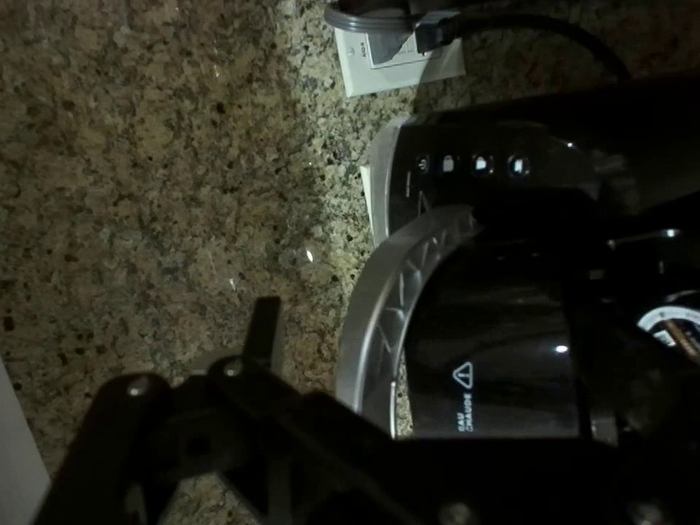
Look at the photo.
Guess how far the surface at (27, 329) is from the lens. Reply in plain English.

41.0 centimetres from the camera.

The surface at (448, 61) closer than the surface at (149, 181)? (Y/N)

N.

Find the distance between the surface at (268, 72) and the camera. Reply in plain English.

It's roughly 43.6 centimetres from the lens.

